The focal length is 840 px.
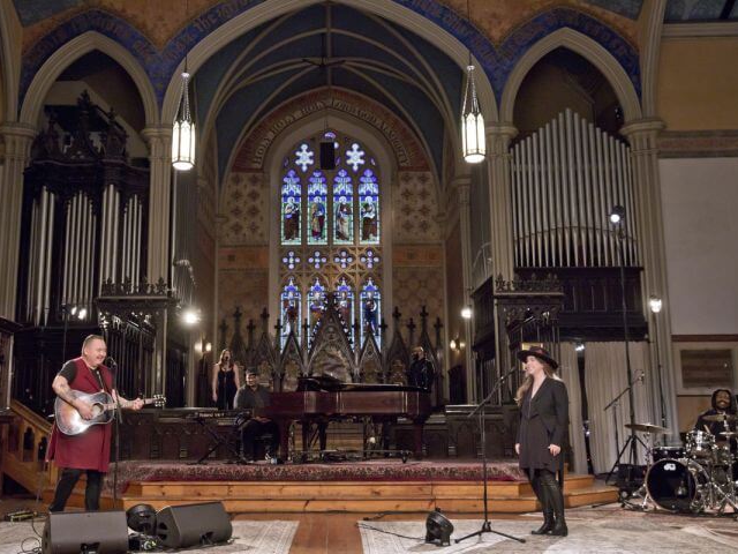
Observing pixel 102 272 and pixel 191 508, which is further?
pixel 102 272

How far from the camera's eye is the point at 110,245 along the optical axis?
15134 millimetres

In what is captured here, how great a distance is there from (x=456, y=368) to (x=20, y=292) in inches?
394

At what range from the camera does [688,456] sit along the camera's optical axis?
8566mm

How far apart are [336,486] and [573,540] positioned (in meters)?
3.04

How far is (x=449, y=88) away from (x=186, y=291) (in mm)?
7014

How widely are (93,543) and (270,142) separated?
1892 centimetres

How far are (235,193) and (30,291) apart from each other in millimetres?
8952

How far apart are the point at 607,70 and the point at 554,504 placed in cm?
1087

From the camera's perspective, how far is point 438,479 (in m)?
9.07

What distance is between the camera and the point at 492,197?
15.3m

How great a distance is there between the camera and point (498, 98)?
51.3 ft

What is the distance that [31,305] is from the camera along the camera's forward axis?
14623 mm

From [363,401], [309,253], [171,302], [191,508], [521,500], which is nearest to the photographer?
[191,508]

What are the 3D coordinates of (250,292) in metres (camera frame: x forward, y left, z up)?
(22.36, 3.15, -0.42)

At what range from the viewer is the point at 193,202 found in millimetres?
17914

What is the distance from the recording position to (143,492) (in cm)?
882

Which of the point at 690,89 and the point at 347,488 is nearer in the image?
the point at 347,488

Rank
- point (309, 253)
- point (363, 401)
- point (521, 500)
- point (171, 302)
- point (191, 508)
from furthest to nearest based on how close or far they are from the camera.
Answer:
1. point (309, 253)
2. point (171, 302)
3. point (363, 401)
4. point (521, 500)
5. point (191, 508)

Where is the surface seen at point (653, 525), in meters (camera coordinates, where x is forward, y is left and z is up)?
(7.49, -2.52, -2.20)

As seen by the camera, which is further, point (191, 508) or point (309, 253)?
point (309, 253)

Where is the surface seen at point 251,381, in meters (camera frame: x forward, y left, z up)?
(11.51, 1.61, -1.43)

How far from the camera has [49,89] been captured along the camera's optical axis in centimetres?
1569
